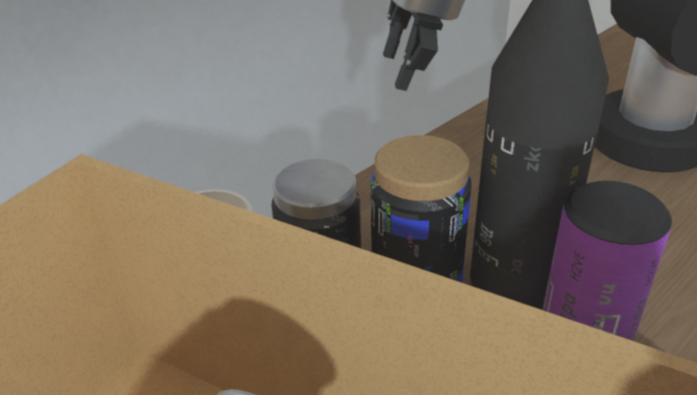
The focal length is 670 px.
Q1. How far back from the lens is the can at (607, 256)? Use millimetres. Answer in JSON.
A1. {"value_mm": 418}

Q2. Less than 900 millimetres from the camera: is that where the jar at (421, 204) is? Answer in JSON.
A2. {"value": true}

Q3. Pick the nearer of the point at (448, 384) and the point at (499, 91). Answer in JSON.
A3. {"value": "point at (448, 384)"}

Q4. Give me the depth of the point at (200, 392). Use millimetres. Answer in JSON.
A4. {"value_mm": 468}

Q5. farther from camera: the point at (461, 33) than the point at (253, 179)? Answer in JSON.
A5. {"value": true}

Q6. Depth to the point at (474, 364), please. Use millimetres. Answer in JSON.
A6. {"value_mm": 324}

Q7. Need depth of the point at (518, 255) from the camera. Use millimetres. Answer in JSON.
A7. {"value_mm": 494}

